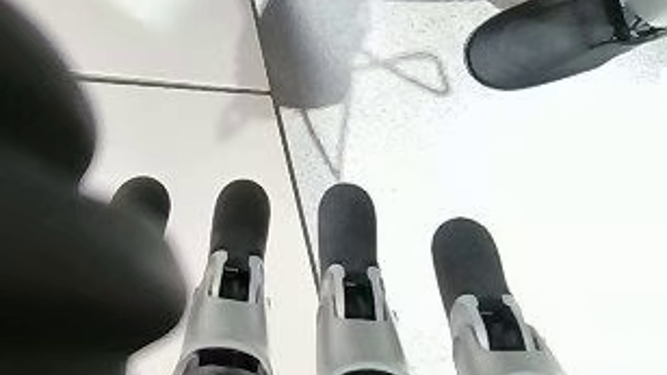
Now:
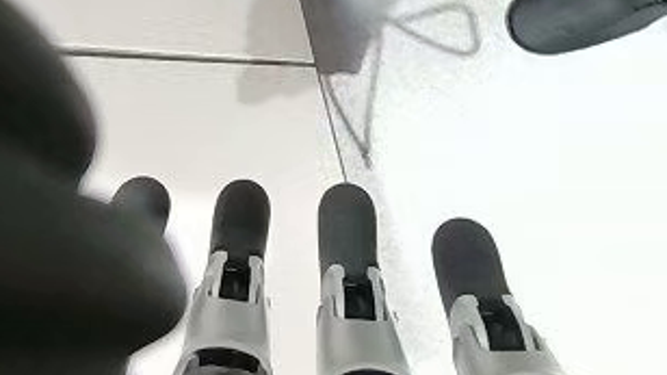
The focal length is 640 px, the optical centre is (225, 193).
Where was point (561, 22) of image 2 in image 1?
[518, 58]
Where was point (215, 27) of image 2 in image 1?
[161, 50]
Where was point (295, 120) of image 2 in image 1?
[247, 149]
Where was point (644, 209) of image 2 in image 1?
[599, 248]
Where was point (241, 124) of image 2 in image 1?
[185, 152]
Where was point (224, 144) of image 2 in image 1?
[164, 172]
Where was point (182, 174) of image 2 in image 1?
hidden
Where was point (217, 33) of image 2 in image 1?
[163, 57]
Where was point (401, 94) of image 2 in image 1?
[360, 125]
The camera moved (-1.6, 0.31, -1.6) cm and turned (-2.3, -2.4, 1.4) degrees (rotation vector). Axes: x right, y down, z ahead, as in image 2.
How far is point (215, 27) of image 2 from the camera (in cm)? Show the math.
Match in image 1: (161, 50)
Lens distortion: small
Without the rotation = (161, 50) rotated by (2.3, 2.4, -1.4) degrees = (184, 25)
Disparity in x = 184 - 215 = -31 px
Pixels from centre = 184 - 225 = -41 px
Depth = (focal length * move right - pixels from centre * move ahead) / disparity = (640 * (-1.6) - (-41) * (-1.6)) / (-31) = (-1024 - 65.6) / (-31) = -1089.6 / (-31) = 35.1 cm
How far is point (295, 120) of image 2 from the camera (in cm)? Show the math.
Match in image 1: (247, 149)
Lens distortion: small
Without the rotation = (247, 149) rotated by (2.3, 2.4, -1.4) degrees = (273, 122)
Disparity in x = 273 - 295 = -22 px
Pixels from centre = 273 - 225 = 48 px
Depth = (focal length * move right - pixels from centre * move ahead) / disparity = (640 * (-1.6) - 48 * (-1.6)) / (-22) = (-1024 - (-76.8)) / (-22) = -947.2 / (-22) = 43.1 cm
